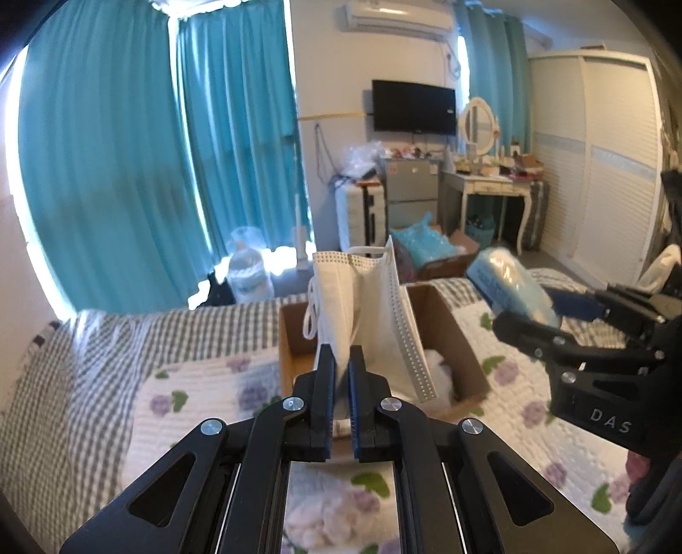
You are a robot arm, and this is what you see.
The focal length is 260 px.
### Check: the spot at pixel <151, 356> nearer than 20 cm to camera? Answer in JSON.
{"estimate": false}

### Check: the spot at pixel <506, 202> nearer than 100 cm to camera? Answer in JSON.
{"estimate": false}

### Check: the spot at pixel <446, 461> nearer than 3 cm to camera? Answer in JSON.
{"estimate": false}

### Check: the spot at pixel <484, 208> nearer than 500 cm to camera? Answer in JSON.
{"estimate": true}

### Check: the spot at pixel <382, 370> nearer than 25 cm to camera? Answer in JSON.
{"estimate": true}

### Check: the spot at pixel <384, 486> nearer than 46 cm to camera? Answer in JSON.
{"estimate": true}

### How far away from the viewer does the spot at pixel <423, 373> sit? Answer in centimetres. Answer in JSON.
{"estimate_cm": 13.7}

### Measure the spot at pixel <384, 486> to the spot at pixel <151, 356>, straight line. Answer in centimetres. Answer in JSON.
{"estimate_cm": 45.8}

